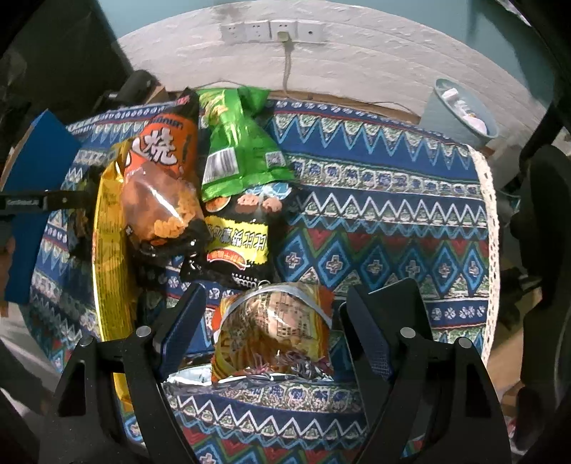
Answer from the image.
(1) How far from the camera would you say the yellow pack @ (106,250) is in centimeters? Roughly is fine. Return JSON.
Solution: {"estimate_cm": 14}
(2) Is the green bag @ (235,142) at less than 11 centimetres from the camera? Return JSON.
Solution: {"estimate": false}
(3) Report the depth value at the orange bag @ (160,186). (in centimeters) Roughly is fine. Return JSON.
Solution: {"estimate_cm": 14}
(4) Is the gap between the camera and the black packet @ (242,239) smaller than 20 centimetres? Return JSON.
Solution: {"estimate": true}
(5) Does the camera see the surface at (286,330) from a shorter distance than the surface at (221,195)? Return JSON.
Solution: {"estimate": true}
